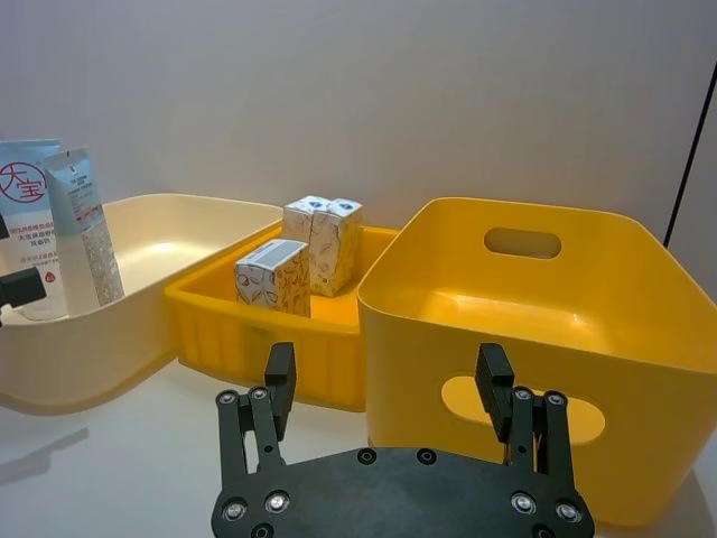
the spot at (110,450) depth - 12 inches
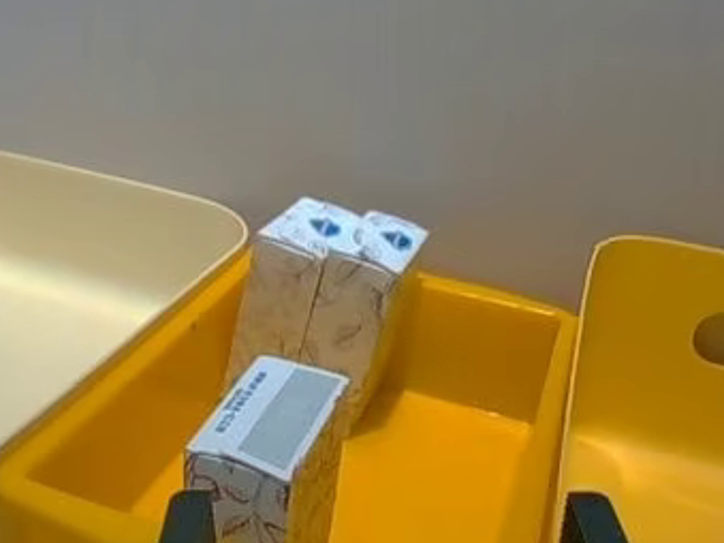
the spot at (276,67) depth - 18 inches
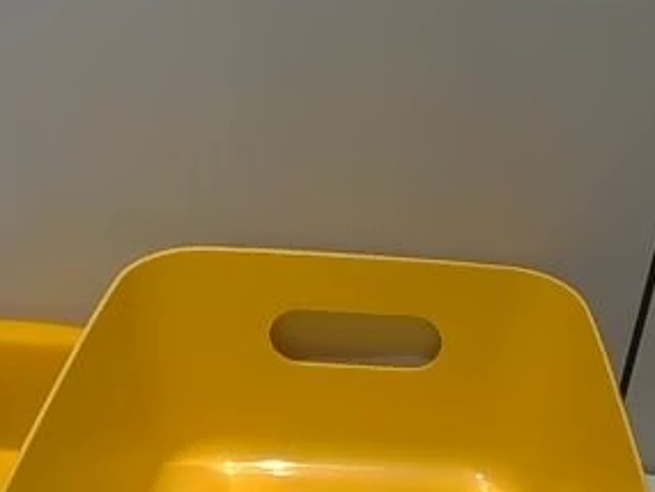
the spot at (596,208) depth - 15 inches
